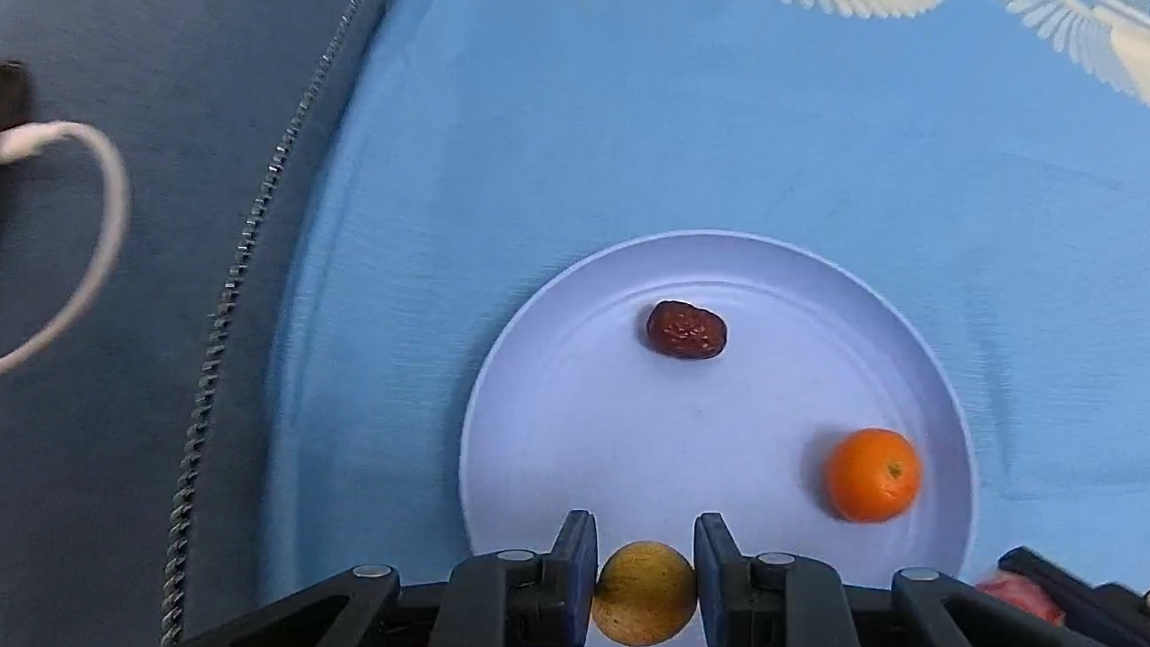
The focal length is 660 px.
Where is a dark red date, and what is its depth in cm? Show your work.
Position in the image: (686, 330)
Edge pixels: (641, 323), (727, 340)
Apparent size = sqrt((727 - 641)**2 + (340 - 323)**2) = 88 px
Real size ~ 3.5 cm
Depth = focal length * real size / apparent size = 660 * 3.5 / 88 = 26.2 cm
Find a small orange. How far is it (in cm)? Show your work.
Position in the image: (874, 475)
Edge pixels: (872, 428), (872, 523)
Apparent size = 523 - 428 = 95 px
Real size ~ 3.6 cm
Depth = focal length * real size / apparent size = 660 * 3.6 / 95 = 25.0 cm
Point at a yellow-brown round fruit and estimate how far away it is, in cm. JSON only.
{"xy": [643, 593], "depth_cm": 12.4}
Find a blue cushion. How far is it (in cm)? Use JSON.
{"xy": [136, 128], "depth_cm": 15.8}
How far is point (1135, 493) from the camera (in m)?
0.27
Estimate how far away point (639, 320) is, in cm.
27.3
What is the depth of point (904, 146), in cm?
35.2
